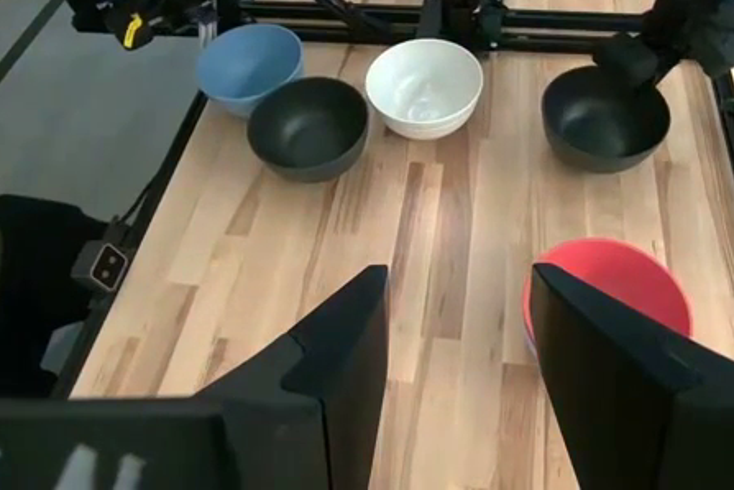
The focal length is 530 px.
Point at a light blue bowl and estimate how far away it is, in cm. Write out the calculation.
Pixel: (248, 63)
Edges: (207, 95), (289, 32)
Apparent span = sqrt((289 - 207)^2 + (95 - 32)^2) = 103 px
Actual span ≈ 14.6 cm
Distance = focal length * actual span / apparent span = 530 * 14.6 / 103 = 75.1 cm
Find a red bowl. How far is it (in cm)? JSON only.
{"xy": [623, 270], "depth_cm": 55.0}
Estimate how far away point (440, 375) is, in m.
0.550
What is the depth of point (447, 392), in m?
0.540
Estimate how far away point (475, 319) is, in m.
0.581
